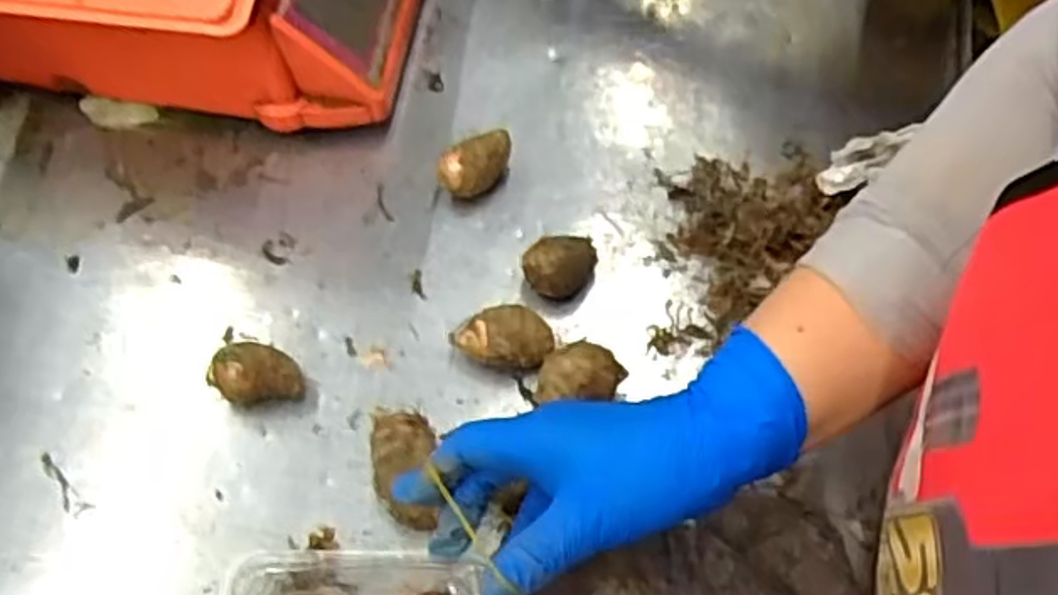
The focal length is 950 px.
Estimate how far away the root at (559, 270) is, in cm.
55.7
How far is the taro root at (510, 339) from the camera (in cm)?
54.3
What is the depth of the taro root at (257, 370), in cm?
53.6
